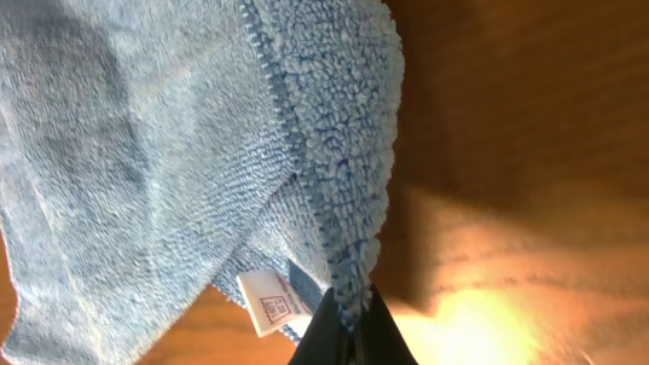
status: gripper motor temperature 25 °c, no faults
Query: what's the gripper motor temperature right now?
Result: 25 °c
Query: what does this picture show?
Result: a dark gripper is holding the edge of a fuzzy blue cloth with a small label, above a shiny brown surface.
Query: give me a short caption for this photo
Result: a gripper pinching the edge of a soft blue cloth.
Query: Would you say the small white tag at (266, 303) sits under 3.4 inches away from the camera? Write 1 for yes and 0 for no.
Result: 0
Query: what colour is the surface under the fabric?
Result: orangey brown
